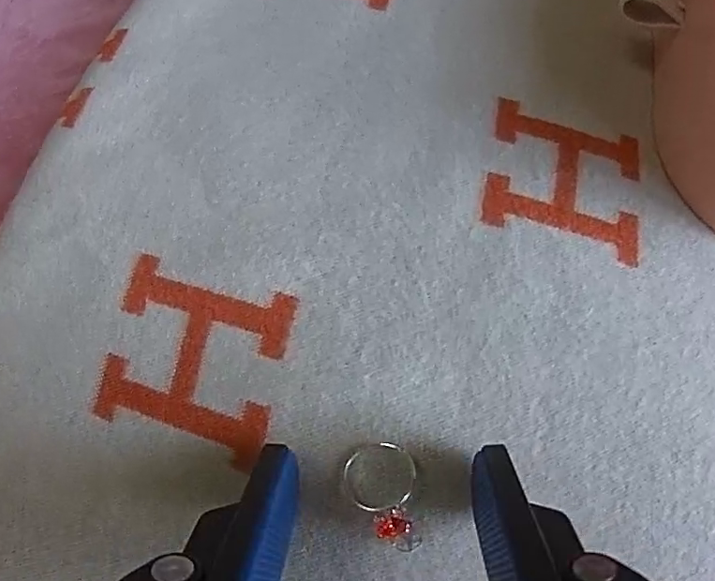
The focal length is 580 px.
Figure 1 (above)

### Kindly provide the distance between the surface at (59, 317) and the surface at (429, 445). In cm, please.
About 10.4 centimeters.

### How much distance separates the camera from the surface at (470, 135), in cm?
About 16.1 centimeters.

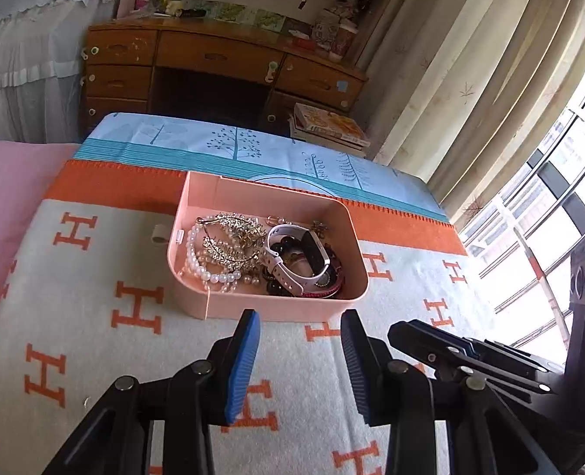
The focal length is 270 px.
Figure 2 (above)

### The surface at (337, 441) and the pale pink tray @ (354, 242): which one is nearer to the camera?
The surface at (337, 441).

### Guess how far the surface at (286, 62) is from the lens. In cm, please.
About 86.2 centimeters.

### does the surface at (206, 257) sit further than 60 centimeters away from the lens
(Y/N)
N.

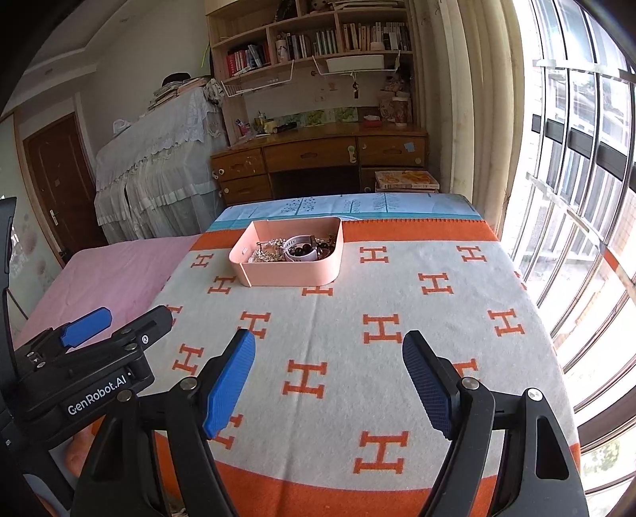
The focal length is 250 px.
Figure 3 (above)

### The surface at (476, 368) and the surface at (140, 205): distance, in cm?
About 198.3 centimeters.

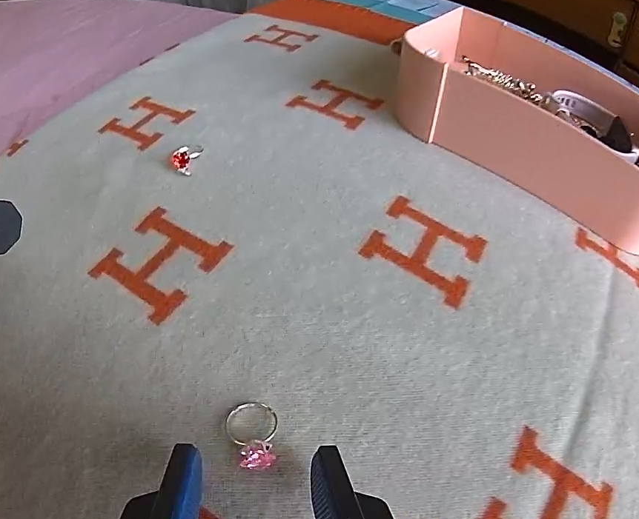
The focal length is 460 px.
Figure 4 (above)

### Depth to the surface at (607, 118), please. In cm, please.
About 24.1 centimeters.

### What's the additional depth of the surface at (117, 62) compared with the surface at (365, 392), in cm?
About 46.5 centimeters.

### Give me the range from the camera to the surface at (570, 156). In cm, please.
About 19.7 centimeters.

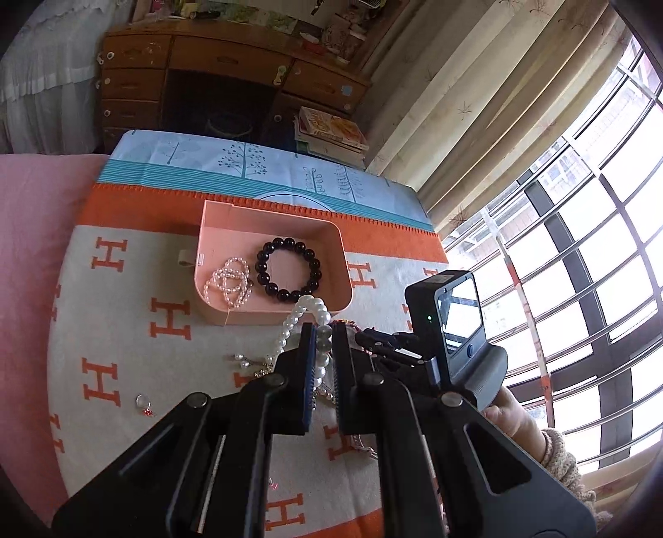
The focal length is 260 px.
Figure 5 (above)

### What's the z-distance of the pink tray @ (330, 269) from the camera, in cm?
About 34.3 centimeters.

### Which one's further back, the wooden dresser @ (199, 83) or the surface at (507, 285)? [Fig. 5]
The wooden dresser @ (199, 83).

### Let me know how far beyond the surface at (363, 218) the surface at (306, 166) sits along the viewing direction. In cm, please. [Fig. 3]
About 68.0 centimeters.

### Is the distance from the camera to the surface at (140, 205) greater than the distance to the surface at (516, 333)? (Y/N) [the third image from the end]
Y.

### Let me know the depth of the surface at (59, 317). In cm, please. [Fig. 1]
About 14.4 centimeters.

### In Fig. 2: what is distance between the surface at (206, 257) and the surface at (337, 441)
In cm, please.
About 20.4 centimeters.

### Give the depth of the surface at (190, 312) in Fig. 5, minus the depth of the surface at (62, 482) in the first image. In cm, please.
11.9 centimeters.

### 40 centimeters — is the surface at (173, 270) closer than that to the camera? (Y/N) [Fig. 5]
Y.

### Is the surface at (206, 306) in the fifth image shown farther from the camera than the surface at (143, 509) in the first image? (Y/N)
Y.

